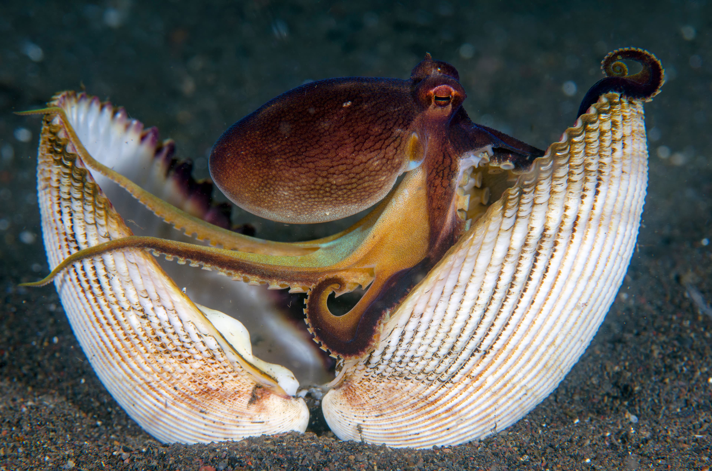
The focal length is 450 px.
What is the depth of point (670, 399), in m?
0.09
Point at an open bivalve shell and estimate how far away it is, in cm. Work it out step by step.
Location: (418, 344)
Edge pixels: (67, 310), (619, 284)
Apparent size = sqrt((619 - 67)^2 + (310 - 284)^2) = 553 px
Physical size ≈ 8.8 cm
Depth = focal length * physical size / apparent size = 450 * 8.8 / 553 = 7.2 cm
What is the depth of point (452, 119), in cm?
7.0
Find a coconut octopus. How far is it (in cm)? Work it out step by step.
Location: (417, 253)
Edge pixels: (28, 283), (635, 232)
Apparent size = sqrt((635 - 28)^2 + (283 - 232)^2) = 609 px
Physical size ≈ 9.5 cm
Depth = focal length * physical size / apparent size = 450 * 9.5 / 609 = 7.0 cm
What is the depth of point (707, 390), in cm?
9.1
